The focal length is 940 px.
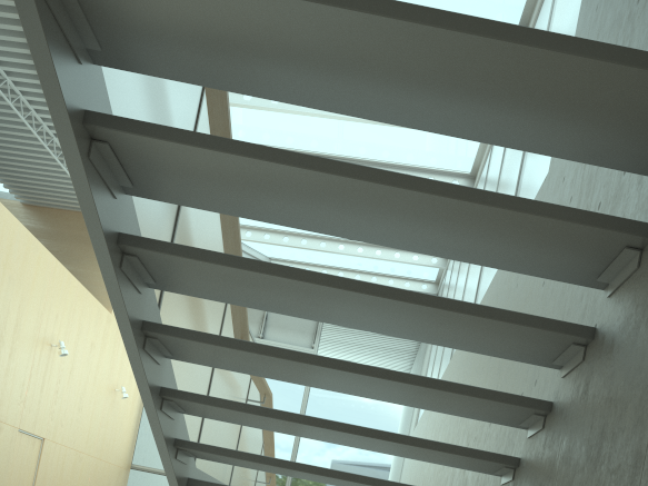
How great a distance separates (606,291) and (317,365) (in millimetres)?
1057

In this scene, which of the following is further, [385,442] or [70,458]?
[70,458]

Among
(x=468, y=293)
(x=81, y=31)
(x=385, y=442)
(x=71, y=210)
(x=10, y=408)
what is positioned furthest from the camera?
(x=71, y=210)

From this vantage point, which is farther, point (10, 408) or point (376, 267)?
point (376, 267)

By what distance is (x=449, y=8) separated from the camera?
29.5ft

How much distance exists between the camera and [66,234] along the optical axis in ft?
48.0

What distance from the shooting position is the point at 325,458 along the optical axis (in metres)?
16.4

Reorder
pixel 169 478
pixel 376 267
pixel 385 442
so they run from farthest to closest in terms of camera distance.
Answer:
1. pixel 376 267
2. pixel 169 478
3. pixel 385 442

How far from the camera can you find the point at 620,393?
8.03ft

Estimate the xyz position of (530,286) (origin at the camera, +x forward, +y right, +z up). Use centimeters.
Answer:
(474, 101, -21)

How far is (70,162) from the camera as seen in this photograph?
8.92ft

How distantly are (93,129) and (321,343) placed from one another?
14494mm

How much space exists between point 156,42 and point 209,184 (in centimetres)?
47

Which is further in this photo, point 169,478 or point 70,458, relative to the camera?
point 70,458

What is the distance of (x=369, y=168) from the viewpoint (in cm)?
262

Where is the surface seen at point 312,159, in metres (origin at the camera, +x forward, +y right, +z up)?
(2.63, -0.03, 0.20)

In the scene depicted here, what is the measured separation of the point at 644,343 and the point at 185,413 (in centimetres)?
249

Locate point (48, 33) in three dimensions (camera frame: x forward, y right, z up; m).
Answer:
(2.40, -0.62, 0.44)

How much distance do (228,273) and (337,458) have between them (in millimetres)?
13746

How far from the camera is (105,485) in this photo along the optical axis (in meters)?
14.9

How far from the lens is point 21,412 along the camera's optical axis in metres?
11.1

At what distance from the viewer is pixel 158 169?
113 inches

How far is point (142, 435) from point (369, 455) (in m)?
4.03
